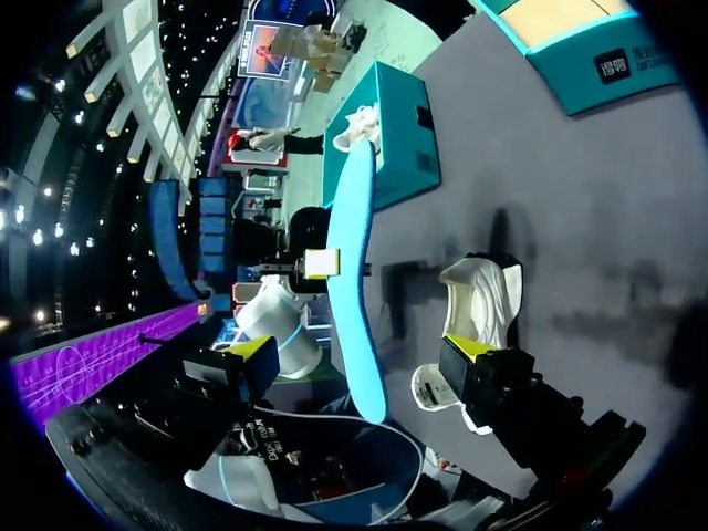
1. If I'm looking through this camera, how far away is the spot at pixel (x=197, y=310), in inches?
238.2
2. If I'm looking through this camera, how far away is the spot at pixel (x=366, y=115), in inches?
20.9
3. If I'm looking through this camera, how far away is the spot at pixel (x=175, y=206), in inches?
208.7
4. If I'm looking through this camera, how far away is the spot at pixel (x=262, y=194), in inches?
275.2
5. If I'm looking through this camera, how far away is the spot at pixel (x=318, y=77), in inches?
136.5
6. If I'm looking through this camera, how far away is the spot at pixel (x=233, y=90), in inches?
225.4
